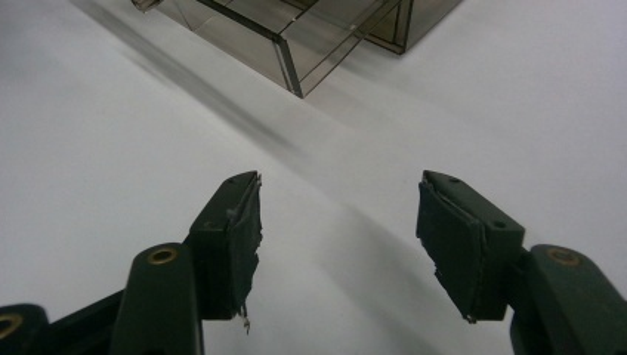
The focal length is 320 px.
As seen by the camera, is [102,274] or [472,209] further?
[102,274]

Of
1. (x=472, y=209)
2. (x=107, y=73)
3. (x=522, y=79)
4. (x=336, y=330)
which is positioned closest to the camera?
(x=472, y=209)

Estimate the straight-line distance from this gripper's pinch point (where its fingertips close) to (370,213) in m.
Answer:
0.03

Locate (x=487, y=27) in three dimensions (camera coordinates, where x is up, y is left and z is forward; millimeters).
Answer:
(88, -103, 188)

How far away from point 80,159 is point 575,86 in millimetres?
259

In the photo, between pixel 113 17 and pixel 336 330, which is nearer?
pixel 336 330

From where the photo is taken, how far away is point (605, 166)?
0.450 ft

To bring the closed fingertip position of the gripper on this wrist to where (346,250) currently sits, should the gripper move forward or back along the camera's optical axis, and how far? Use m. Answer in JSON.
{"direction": "forward", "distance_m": 0.019}

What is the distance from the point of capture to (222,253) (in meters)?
0.07

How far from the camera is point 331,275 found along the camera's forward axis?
0.13 metres

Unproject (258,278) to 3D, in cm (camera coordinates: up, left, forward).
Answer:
(-4.1, 2.2, 13.0)

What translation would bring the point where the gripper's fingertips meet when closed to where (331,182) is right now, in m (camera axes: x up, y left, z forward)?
(0.004, 0.000, 0.035)

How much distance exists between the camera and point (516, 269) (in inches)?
2.59

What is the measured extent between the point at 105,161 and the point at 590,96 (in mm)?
247

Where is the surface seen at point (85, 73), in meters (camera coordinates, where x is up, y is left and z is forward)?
(0.068, 0.148, 0.208)

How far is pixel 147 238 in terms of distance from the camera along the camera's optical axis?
144 mm

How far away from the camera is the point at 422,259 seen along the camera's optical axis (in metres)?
0.13

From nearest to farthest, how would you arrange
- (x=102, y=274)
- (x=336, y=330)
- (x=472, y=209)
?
(x=472, y=209) → (x=336, y=330) → (x=102, y=274)

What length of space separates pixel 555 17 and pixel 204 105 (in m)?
0.21

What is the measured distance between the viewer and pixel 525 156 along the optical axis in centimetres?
14.4

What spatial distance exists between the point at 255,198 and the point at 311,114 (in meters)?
0.09

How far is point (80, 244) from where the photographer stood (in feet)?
0.48

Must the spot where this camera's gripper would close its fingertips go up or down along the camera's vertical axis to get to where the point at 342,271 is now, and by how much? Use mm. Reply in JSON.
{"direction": "down", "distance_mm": 31}

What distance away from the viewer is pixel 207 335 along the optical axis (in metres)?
0.12

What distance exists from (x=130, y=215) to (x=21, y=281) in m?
0.05

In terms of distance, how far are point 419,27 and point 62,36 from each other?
247 mm

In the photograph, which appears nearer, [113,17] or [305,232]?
[305,232]
